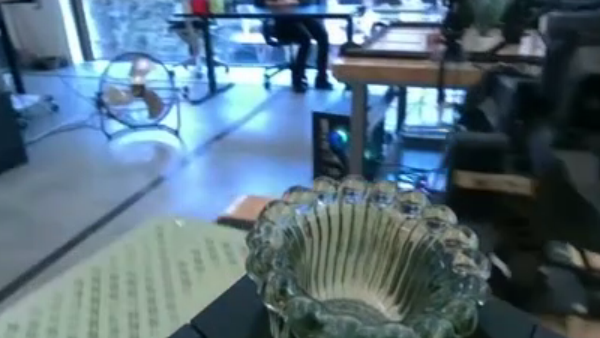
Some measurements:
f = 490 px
> Is the spot at (27,220) less than 17 feet out from the lens?
yep
> Estimate the camera's range to the spot at (110,156). (in feet)
11.2
> Of the spot at (243,178) and the spot at (284,221), which has the smaller depth?
spot at (284,221)
> Checking: how far is the spot at (239,53) from my camera right now in feet?
15.4
> what depth is the spot at (497,113) at
(in feet)
1.3
> Is the gap between the camera and the spot at (449,283) smaller than 0.6 feet?
yep
> How far apart, point to point, are the spot at (497,113) and the spot at (449,283) in feet?
1.1
